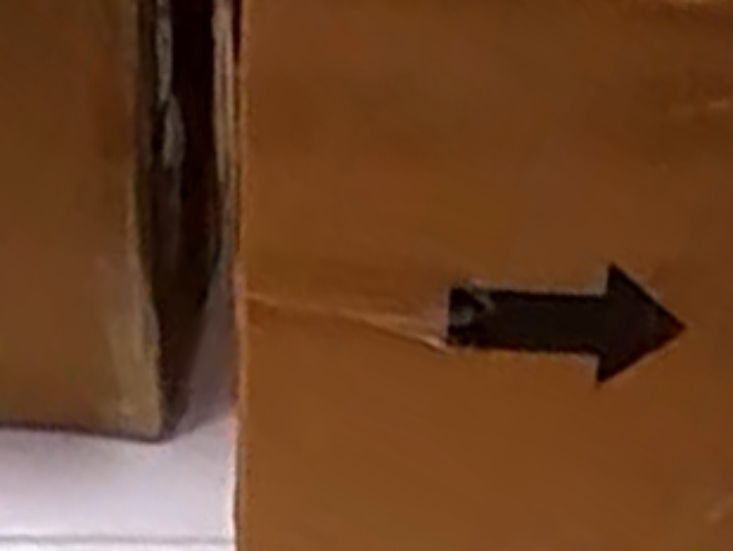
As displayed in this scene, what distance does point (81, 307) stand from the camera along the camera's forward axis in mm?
905

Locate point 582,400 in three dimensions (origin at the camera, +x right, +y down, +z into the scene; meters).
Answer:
(0.100, 0.058, 0.789)

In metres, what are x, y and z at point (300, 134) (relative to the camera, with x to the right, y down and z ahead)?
(-0.028, -0.060, 0.728)

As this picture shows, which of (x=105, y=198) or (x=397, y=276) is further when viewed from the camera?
(x=105, y=198)

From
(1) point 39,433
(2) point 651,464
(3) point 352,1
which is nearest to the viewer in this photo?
(3) point 352,1

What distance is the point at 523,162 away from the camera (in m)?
0.73

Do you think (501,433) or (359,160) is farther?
(501,433)

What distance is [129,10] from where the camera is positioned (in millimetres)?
820

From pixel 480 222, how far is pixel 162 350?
248 mm

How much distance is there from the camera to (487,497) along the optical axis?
84.5 centimetres

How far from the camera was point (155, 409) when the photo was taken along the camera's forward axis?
3.095 ft

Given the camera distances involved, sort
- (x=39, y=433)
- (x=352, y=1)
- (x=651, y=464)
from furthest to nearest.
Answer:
(x=39, y=433), (x=651, y=464), (x=352, y=1)

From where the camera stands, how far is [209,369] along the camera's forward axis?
3.067ft

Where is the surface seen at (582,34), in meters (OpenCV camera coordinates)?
(0.089, -0.099, 0.691)

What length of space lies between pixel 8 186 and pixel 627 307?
32.1 cm

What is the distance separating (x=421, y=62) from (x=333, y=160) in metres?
0.06

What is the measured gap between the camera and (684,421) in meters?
0.79

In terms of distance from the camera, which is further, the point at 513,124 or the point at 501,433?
the point at 501,433

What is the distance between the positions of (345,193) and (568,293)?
0.11 m

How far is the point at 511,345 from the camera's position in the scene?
770mm

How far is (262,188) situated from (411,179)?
6.6 centimetres

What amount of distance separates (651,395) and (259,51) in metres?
0.24

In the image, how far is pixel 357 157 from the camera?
730mm
